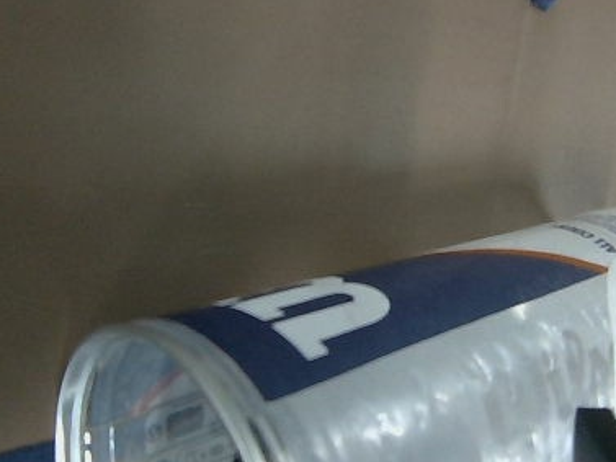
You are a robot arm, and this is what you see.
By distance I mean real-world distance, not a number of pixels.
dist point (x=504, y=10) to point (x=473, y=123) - 4 cm.
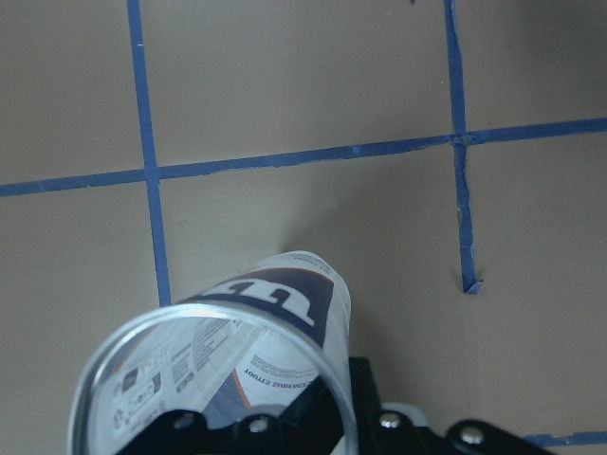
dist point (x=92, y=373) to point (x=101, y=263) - 23 cm.
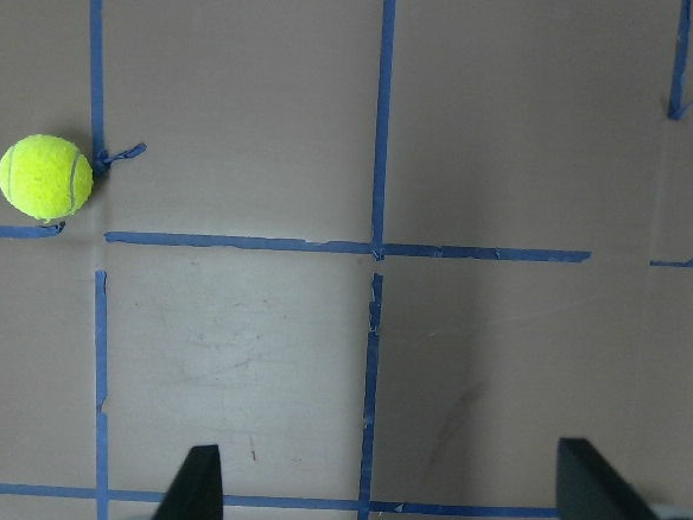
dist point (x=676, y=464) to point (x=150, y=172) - 54 cm.
